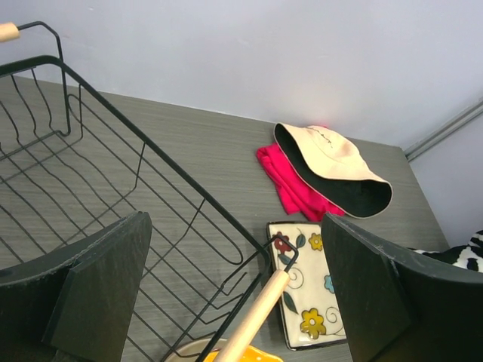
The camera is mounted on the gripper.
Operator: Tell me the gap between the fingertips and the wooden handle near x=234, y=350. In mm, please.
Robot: Around 171 millimeters, I'd say.
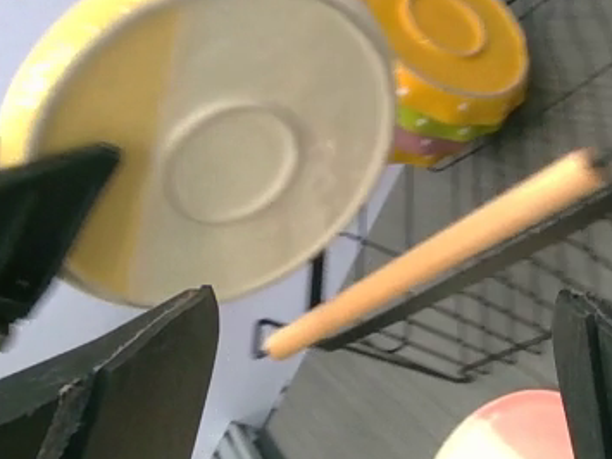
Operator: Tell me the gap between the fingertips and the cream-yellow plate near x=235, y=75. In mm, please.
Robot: Around 194 millimeters, I'd say.
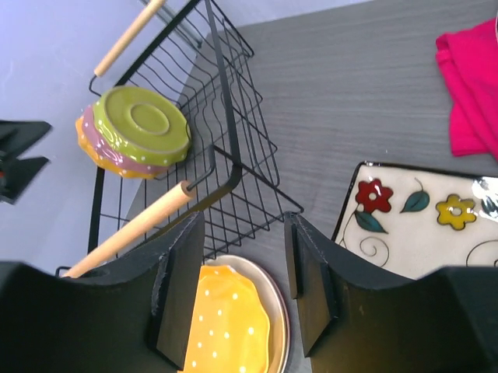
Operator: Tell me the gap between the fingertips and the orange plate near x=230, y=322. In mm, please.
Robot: Around 318 millimeters, I'd say.
